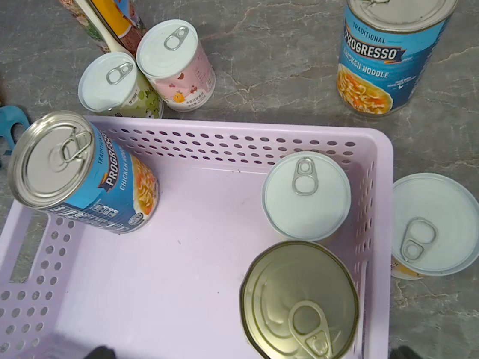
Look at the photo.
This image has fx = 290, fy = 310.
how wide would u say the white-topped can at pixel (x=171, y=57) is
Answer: I'd say 67 mm.
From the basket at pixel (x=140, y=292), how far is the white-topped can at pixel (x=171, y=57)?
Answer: The distance is about 243 mm.
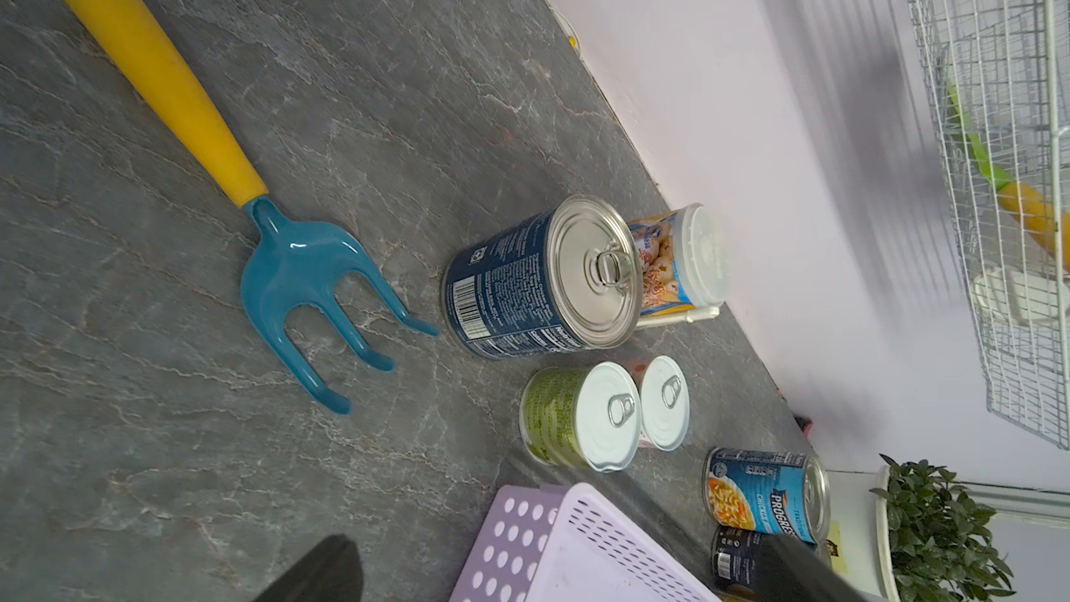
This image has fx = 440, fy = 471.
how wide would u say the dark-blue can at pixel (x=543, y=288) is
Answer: I'd say 74 mm.
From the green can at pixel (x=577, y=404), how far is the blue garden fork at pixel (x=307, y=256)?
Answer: The distance is about 186 mm.
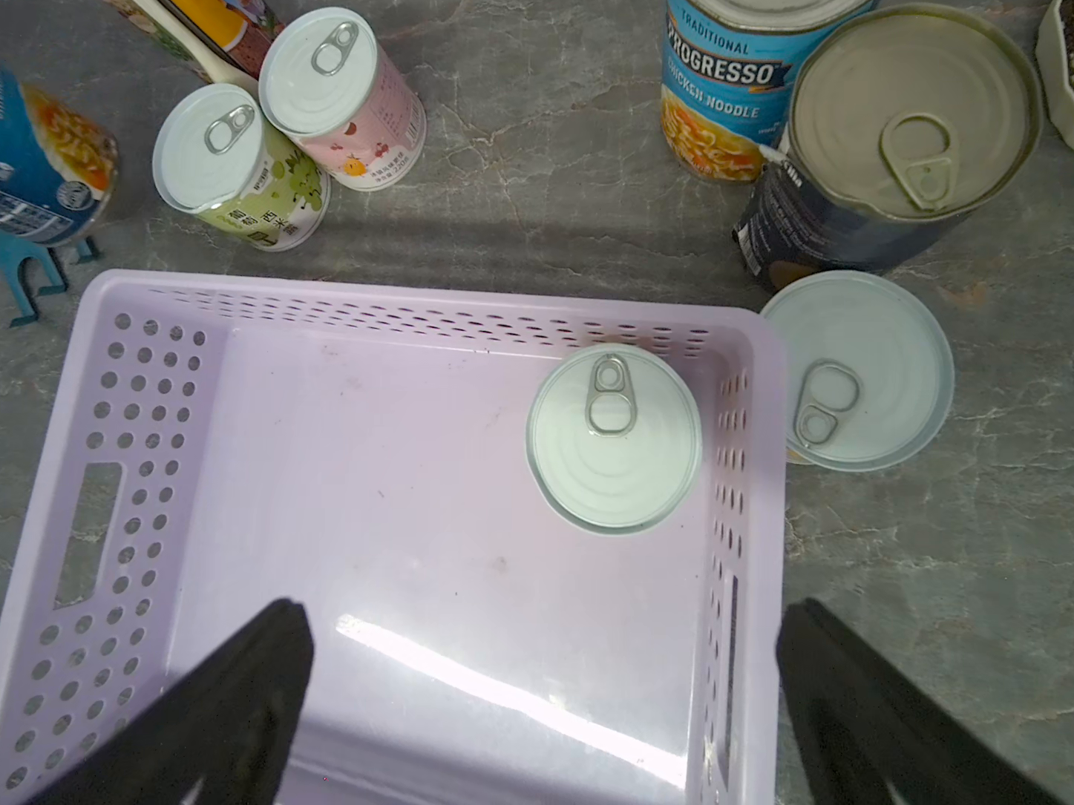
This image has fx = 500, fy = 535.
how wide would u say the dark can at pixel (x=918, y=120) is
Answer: I'd say 72 mm.
